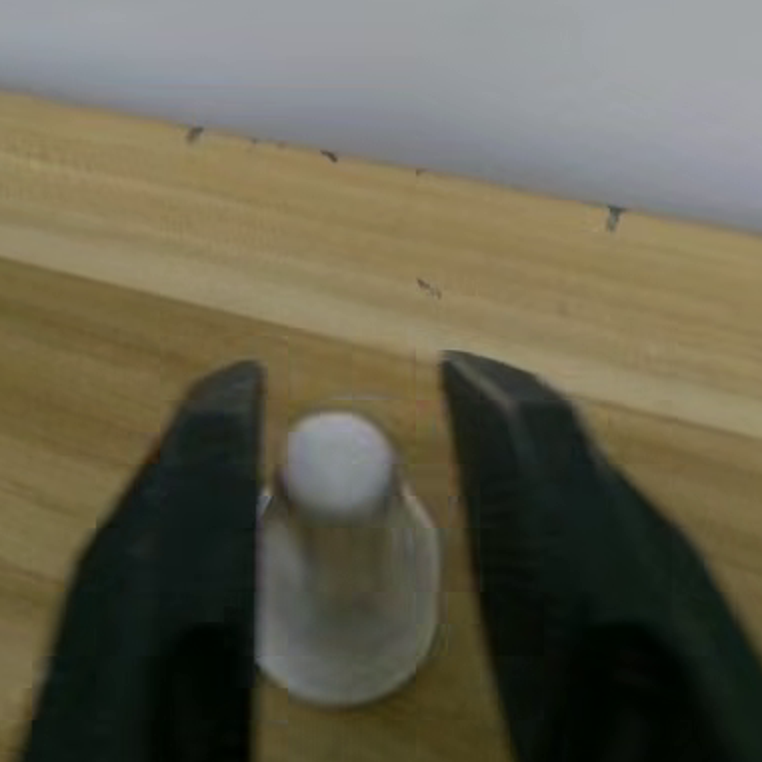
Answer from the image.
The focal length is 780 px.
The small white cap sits 3.5 inches from the camera.
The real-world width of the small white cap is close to 0.5 inches.
